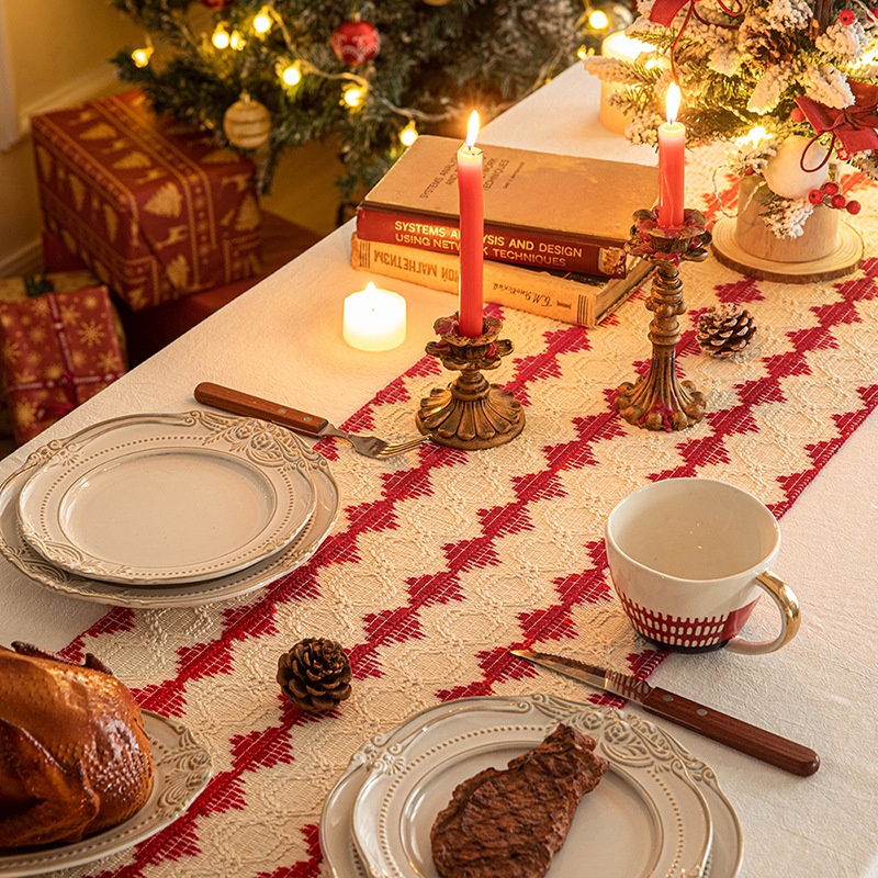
In this picture, how far from the camera is the red taper candle seen at (471, 233)?
A) 255 cm
B) 74 cm
C) 138 cm
D) 40 cm
Answer:
C
Do you think the hardcover book seen at (515, 205) or the white ceramic plate seen at (168, 497) is closer to the camera?
A) the white ceramic plate
B) the hardcover book
Answer:
A
ok so the point at (764, 434) and the point at (160, 601), which one is further away from the camera in this shot
A) the point at (160, 601)
B) the point at (764, 434)
Answer:
B
Which is further into the scene, the wooden-handled knife or the brass candlestick holder seen at (664, 326)?
A) the brass candlestick holder
B) the wooden-handled knife
Answer:
A
At what distance from the camera does the point at (836, 72) appear?
A) 149 cm
B) 40 cm
C) 77 cm
Answer:
A
Could you estimate how far the point at (542, 244) is from the camera?
A) 159 cm
B) 87 cm
C) 530 cm
D) 290 cm
Answer:
A
How far are the brass candlestick holder seen at (664, 326) and the wooden-handled knife seen at (685, 713) from each other?
A) 53 cm
B) 35 cm
C) 83 cm
D) 128 cm
Answer:
B
